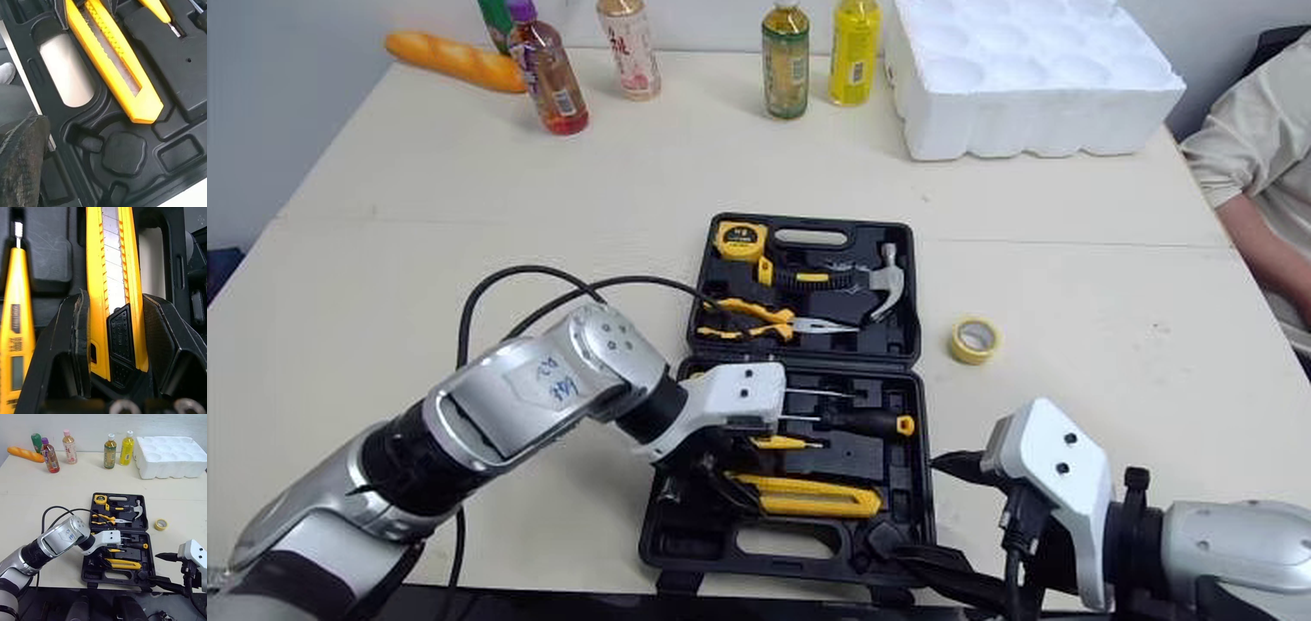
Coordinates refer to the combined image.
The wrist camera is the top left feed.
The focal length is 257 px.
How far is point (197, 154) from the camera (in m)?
0.159
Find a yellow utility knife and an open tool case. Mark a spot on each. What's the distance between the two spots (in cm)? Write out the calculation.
Yellow utility knife: at (106, 53), depth ≈ 17.6 cm
Open tool case: at (191, 65), depth ≈ 17.4 cm
Offset in the image plane ≈ 5.9 cm
Depth offset = 17.6 − 17.4 = 0.2 cm
Total distance = √(offset in the image plane² + depth offset²) = √(5.9² + 0.2²) = 5.9 cm
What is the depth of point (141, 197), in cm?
14.2
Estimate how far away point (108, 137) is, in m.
0.168
